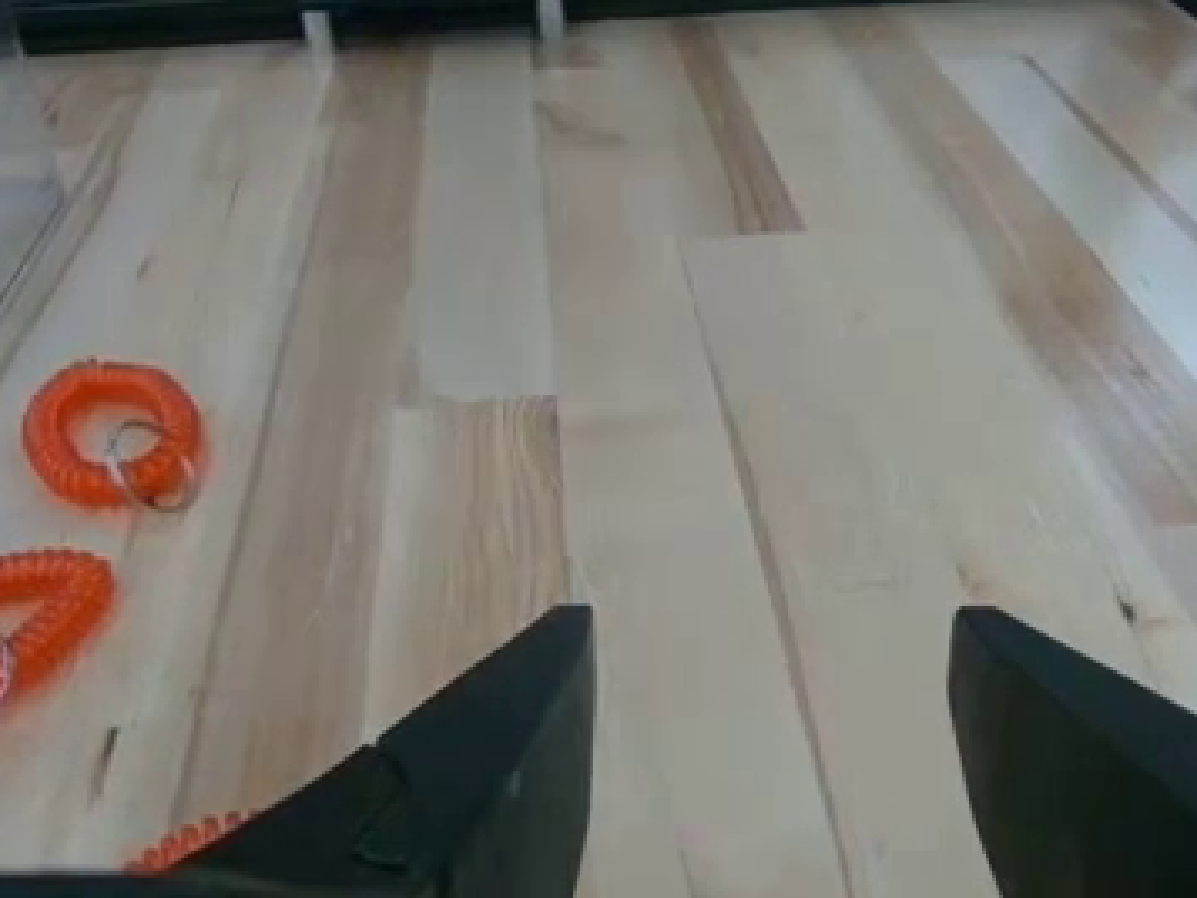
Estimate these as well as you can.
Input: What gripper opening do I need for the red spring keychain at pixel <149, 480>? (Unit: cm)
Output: 4.6cm
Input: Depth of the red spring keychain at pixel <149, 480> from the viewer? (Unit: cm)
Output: 26.8cm
